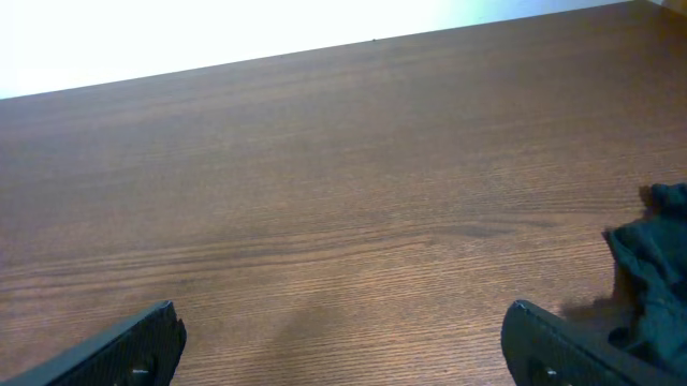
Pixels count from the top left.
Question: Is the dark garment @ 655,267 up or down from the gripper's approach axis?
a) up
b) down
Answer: b

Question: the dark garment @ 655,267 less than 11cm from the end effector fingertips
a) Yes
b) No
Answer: b

